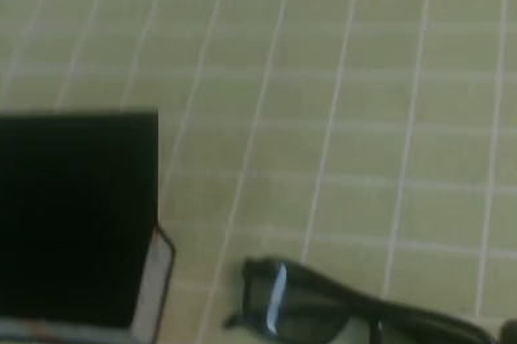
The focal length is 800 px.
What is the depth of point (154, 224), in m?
0.45
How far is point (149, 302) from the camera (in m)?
0.44
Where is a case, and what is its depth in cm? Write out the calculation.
Location: (21, 227)
Edge pixels: (15, 341), (32, 114)
Apparent size = √((32 − 15)² + (341 − 114)²) = 228 px
Physical size ≈ 13.1 cm
Depth = focal length × physical size / apparent size = 800 × 13.1 / 228 = 46.0 cm
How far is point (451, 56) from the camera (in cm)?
51.2
